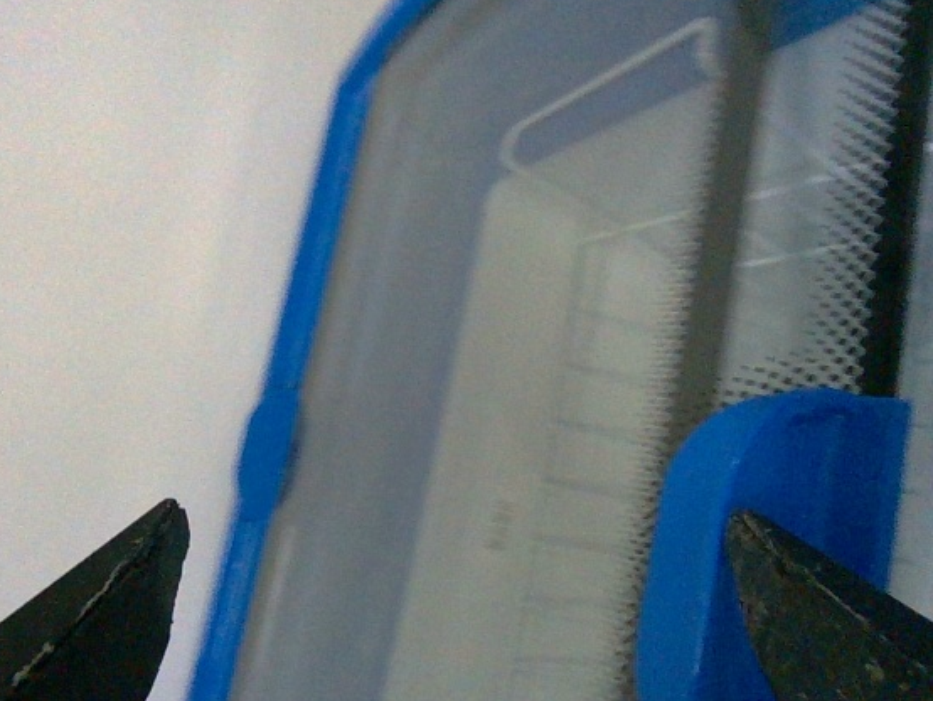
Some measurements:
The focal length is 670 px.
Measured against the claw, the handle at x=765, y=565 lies right.
